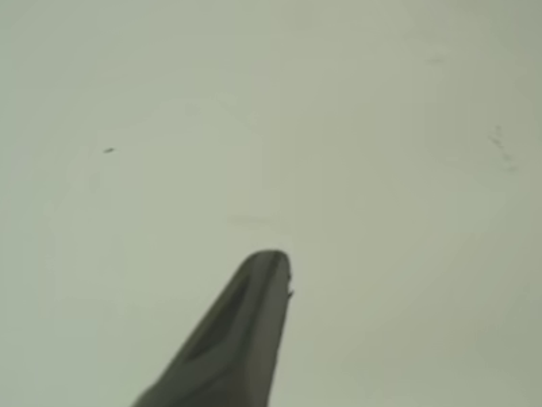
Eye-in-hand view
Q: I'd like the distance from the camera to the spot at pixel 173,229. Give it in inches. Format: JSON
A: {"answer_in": 27.8}
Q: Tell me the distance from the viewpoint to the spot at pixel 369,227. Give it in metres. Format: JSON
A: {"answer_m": 0.704}
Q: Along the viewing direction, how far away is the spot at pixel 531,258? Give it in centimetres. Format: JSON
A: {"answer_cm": 71.6}
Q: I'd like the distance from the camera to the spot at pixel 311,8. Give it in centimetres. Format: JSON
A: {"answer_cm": 62.7}
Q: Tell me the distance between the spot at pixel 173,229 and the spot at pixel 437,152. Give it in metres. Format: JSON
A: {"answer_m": 0.280}
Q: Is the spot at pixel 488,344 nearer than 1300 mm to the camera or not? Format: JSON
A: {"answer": true}
